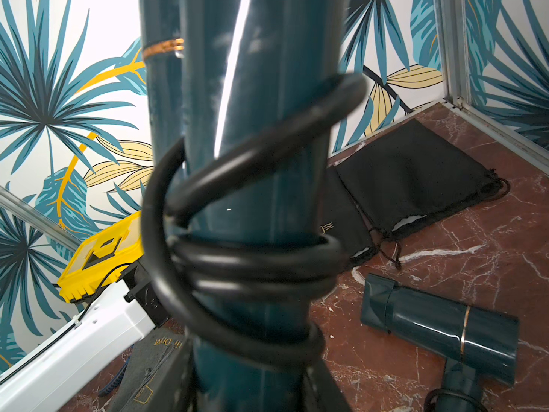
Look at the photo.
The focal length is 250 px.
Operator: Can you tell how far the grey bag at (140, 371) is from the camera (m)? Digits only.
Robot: 0.451
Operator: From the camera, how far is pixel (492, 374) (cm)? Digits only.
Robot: 28.9
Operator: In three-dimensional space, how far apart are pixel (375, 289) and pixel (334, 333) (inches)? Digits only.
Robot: 3.9
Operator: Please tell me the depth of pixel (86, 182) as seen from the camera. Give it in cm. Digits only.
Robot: 70.5
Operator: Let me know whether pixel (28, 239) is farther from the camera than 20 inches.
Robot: yes
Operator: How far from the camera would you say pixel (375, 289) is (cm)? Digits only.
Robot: 38.3
